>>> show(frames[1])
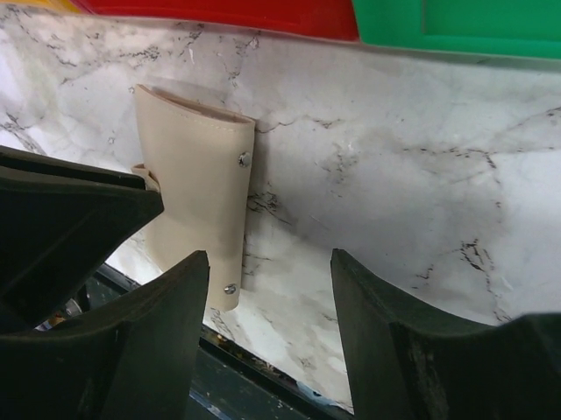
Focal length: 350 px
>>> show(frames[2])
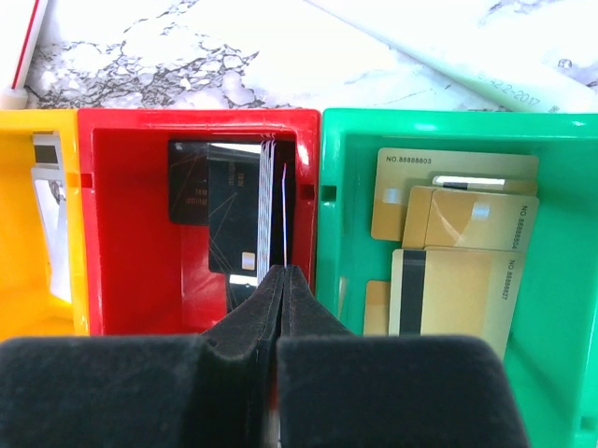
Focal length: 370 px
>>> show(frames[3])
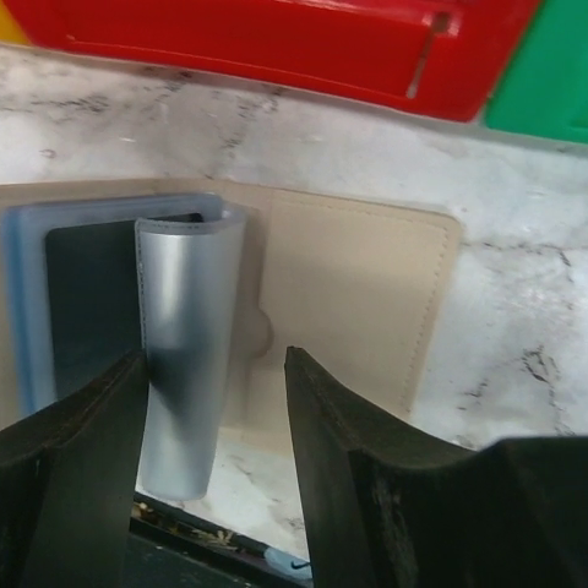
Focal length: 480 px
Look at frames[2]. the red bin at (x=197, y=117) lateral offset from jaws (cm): left by 4.0
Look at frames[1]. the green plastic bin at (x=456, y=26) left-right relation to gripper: right
